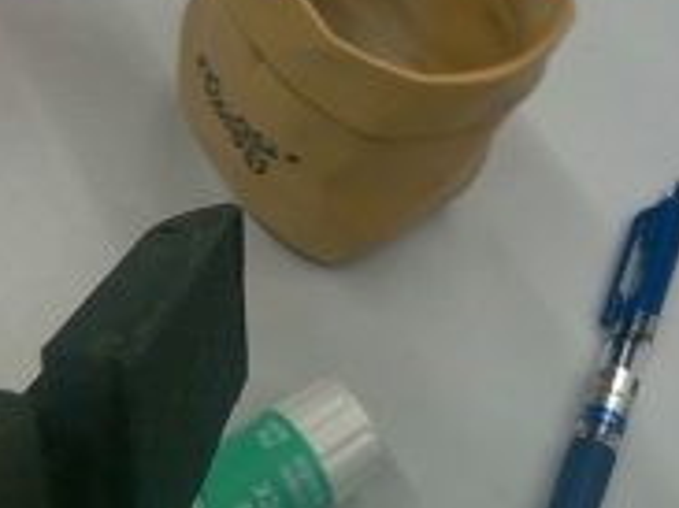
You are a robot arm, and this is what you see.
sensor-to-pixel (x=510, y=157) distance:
23.9 cm
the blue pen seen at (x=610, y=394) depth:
19.9 cm
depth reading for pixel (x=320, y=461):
16.1 cm
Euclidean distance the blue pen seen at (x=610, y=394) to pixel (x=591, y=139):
9.0 cm
